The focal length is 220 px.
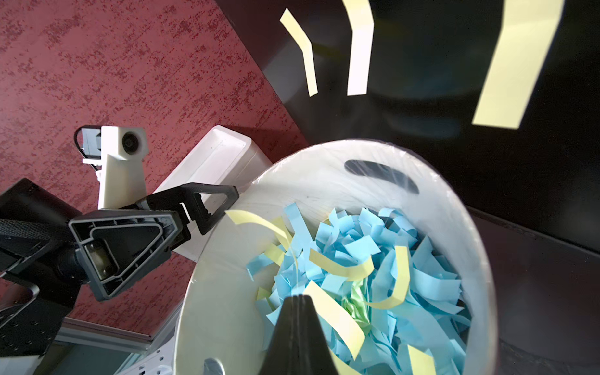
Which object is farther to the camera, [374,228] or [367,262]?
[374,228]

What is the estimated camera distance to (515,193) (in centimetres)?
18.5

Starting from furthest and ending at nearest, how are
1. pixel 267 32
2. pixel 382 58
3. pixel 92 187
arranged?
pixel 92 187
pixel 267 32
pixel 382 58

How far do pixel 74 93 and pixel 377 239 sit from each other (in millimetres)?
627

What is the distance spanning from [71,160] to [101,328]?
0.430 metres

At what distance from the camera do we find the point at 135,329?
647 mm

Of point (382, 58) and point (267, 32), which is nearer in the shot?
point (382, 58)

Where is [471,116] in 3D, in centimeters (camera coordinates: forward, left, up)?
(15.7, -12.2, 4.7)

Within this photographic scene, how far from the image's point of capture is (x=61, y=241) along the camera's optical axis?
0.696 feet

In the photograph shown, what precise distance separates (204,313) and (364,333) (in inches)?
6.51

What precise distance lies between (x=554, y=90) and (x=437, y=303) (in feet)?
0.526

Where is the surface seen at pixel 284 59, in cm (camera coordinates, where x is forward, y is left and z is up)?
(25.7, 1.8, 14.2)

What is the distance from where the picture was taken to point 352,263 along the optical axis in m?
0.243

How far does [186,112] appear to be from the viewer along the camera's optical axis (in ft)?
1.843

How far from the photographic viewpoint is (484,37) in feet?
0.388

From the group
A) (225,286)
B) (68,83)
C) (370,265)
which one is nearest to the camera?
(370,265)

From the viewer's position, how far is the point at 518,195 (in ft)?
0.602

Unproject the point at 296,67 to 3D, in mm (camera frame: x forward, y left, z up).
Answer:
(253, 4, 131)

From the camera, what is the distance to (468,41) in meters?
0.123

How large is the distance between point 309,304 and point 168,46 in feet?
2.052

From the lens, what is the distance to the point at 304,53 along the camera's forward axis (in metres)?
0.221

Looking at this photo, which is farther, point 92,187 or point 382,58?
point 92,187

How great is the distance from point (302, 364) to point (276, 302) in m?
0.246
